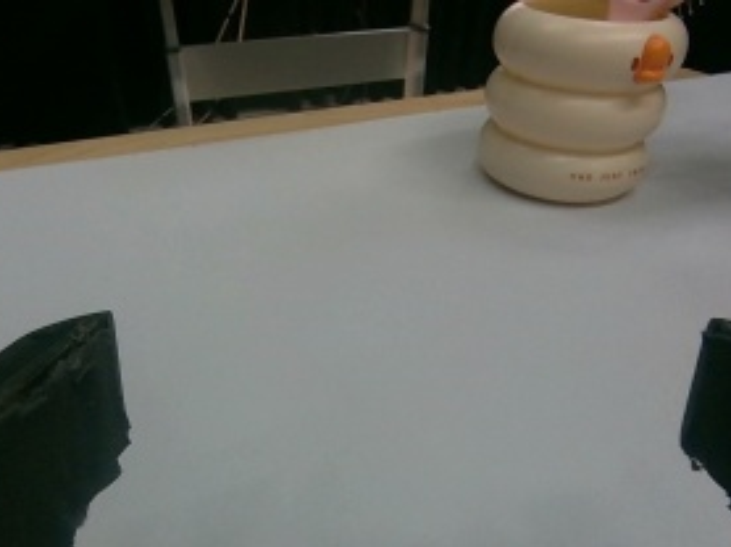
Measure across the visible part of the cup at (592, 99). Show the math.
Physical size ~ 9.8 cm
Endpoints: (485, 88), (662, 107)
Size in the image = sqrt((662 - 485)**2 + (107 - 88)**2) = 178 px
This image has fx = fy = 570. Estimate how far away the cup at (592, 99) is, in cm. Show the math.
Distance = focal length * physical size / size in the image = 570 * 9.8 / 178 = 31.4 cm
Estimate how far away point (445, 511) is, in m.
0.176
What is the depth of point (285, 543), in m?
0.167
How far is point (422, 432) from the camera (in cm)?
20.1
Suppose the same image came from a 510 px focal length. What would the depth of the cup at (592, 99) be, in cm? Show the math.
Distance = focal length * physical size / size in the image = 510 * 9.8 / 178 = 28.1 cm
